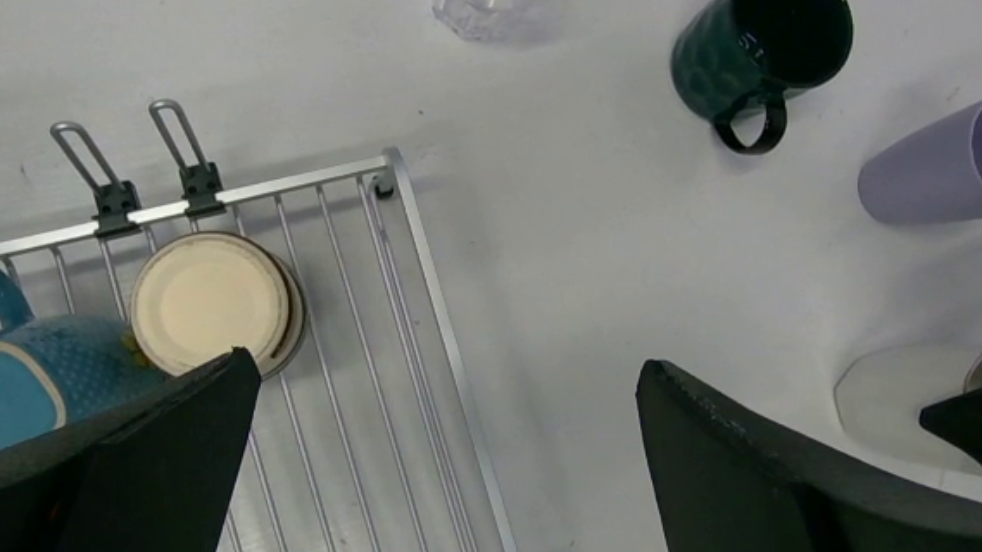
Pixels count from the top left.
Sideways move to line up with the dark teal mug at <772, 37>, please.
Right: 21.5 centimeters.
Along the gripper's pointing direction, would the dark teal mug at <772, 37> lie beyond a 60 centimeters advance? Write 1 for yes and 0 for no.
0
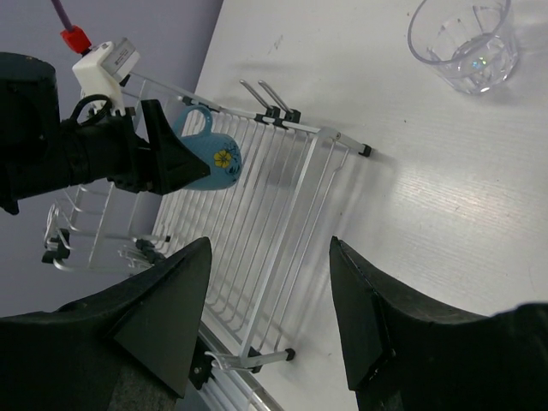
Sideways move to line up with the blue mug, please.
Left: 8.3 centimeters.
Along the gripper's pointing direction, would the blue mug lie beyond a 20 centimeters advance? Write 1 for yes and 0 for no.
1
